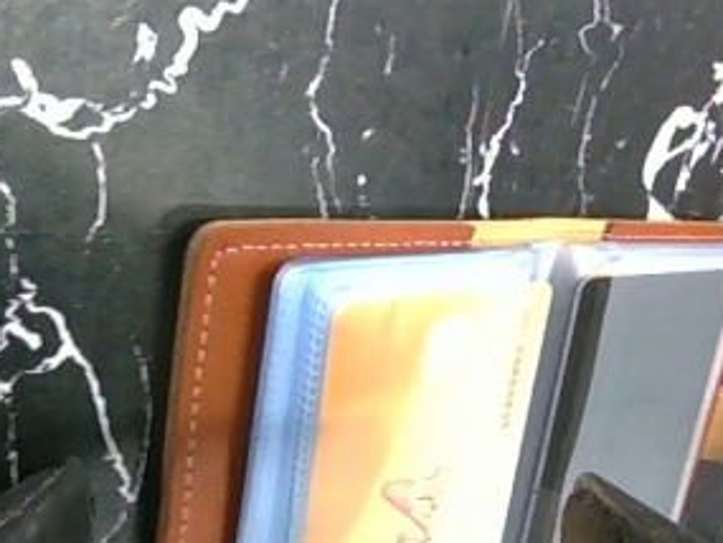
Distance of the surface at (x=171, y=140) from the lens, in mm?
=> Approx. 143 mm
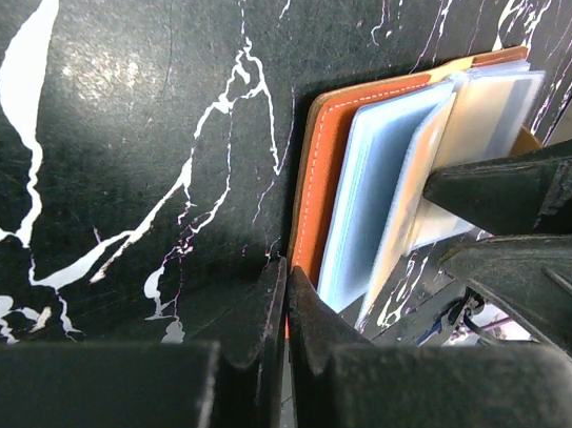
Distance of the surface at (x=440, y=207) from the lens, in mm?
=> Approx. 209 mm
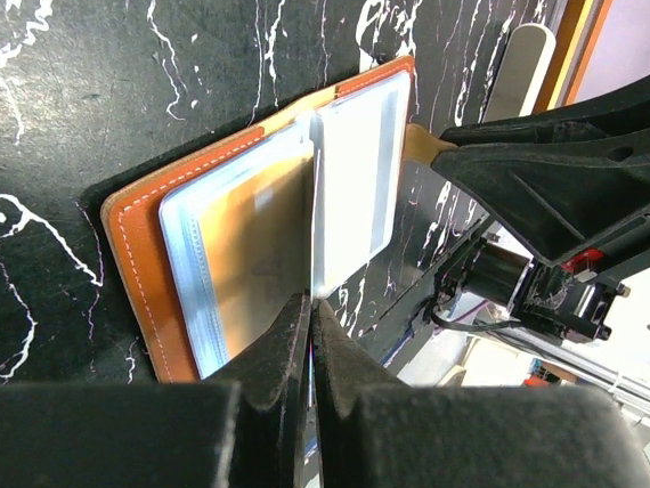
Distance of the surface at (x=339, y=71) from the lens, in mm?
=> Approx. 175 mm
